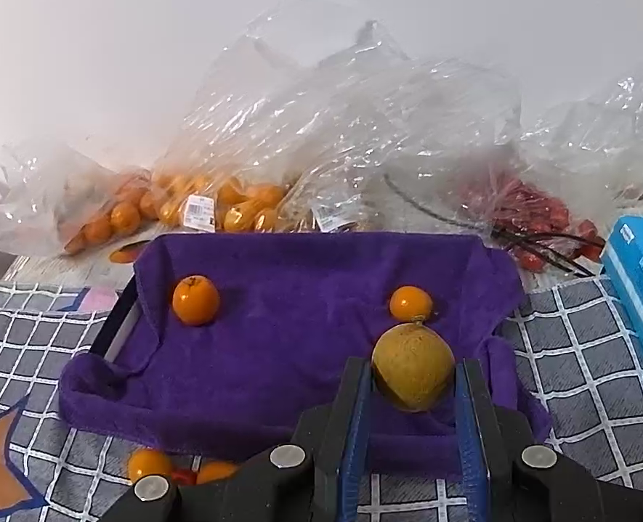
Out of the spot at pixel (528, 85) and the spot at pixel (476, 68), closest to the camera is the spot at pixel (476, 68).
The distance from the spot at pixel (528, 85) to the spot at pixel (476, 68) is twenty-one centimetres.
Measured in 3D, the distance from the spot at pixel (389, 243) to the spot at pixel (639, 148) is twenty-eight centimetres.
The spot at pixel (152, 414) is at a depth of twenty-nine centimetres.
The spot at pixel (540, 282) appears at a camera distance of thirty-seven centimetres.
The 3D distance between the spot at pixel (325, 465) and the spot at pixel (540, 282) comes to thirty-six centimetres.
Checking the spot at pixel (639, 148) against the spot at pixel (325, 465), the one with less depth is the spot at pixel (325, 465).
